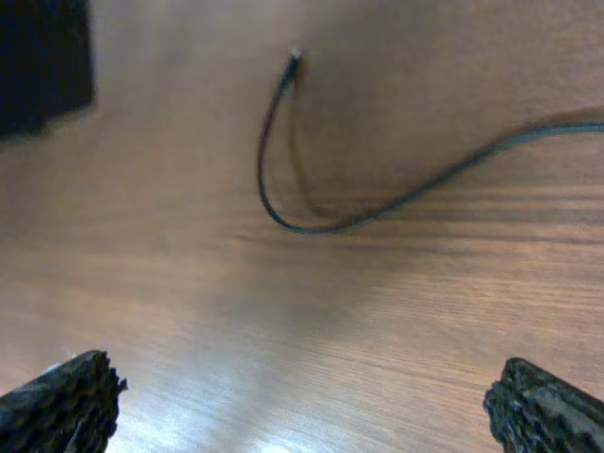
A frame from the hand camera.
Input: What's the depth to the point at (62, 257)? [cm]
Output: Approximately 54.0 cm.
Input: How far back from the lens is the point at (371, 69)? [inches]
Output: Approximately 10.7 in.
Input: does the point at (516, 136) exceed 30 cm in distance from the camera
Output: No.
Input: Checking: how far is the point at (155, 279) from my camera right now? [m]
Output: Approximately 0.397 m.
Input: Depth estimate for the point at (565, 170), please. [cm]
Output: Approximately 19.3 cm.
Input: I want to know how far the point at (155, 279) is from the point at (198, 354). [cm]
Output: Approximately 9.4 cm.
